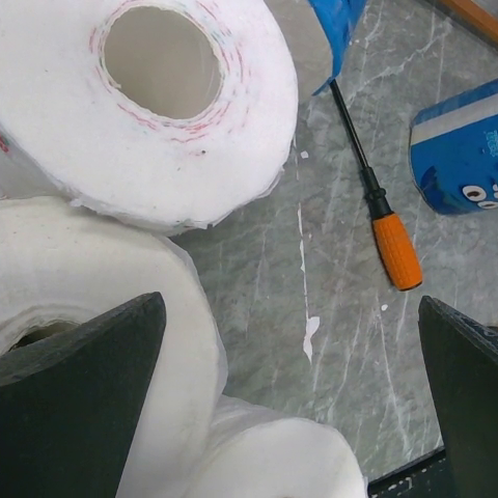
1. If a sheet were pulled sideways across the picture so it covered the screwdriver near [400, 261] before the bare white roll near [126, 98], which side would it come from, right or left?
right
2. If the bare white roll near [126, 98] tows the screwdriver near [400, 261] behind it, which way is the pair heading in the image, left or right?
left
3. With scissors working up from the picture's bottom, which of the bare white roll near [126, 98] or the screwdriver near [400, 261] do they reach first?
the screwdriver
